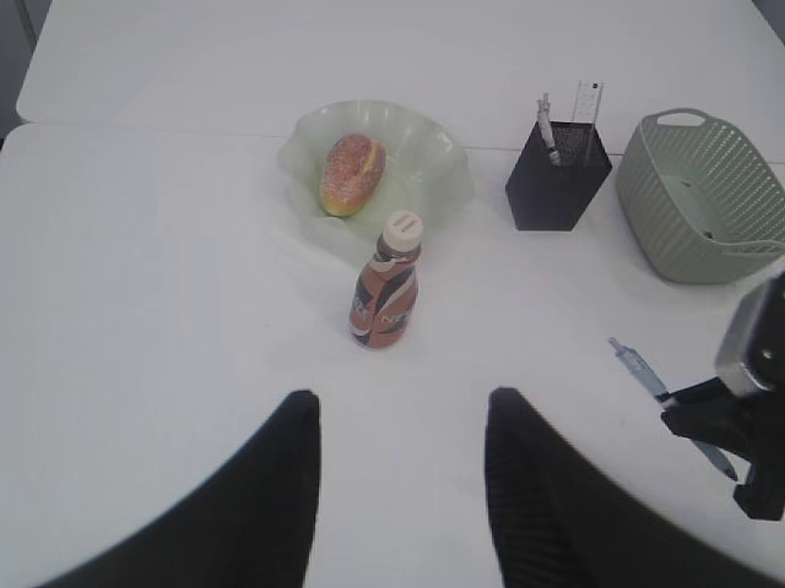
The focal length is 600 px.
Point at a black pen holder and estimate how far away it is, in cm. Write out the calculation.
Location: (559, 189)
Opposite edges: (534, 229), (583, 124)
Size in pixels = √((583 - 534)² + (229 - 124)²) = 116 px
True size ≈ 12.8 cm
Depth = focal length × true size / size in pixels = 600 × 12.8 / 116 = 66.2 cm
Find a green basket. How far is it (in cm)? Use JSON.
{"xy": [700, 197], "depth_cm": 80.4}
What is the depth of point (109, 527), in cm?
47.4
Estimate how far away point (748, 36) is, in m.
1.065
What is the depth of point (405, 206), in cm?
71.2
